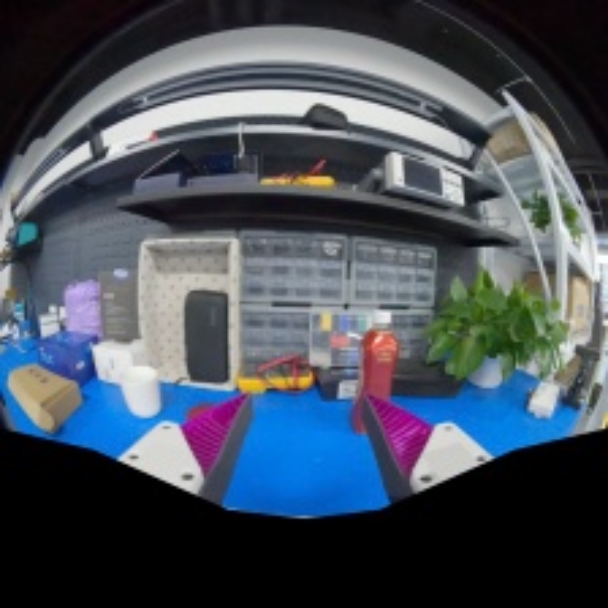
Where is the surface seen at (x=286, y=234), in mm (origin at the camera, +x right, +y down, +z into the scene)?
(-49, -174, 589)

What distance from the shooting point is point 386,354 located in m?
0.350

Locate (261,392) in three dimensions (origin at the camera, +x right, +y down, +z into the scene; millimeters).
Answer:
(-103, 212, 528)

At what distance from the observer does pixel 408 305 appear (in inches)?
25.29

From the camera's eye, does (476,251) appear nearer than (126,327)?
No

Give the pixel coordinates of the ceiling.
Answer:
(419, 31)

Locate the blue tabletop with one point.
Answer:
[299,468]

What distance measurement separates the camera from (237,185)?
43.0 cm

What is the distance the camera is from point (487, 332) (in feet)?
1.322

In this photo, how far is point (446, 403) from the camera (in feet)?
1.491

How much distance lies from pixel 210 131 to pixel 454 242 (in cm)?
96.0

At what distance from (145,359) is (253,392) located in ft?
0.966

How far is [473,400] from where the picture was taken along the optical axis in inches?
17.40

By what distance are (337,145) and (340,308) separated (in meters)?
0.471

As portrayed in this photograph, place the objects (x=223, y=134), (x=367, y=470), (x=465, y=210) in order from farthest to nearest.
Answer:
(x=465, y=210), (x=223, y=134), (x=367, y=470)

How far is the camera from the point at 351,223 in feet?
2.430

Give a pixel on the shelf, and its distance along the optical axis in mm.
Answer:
[299,196], 463 mm

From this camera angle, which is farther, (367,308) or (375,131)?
(375,131)

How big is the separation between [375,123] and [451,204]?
1.871 ft

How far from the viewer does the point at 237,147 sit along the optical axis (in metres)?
0.581
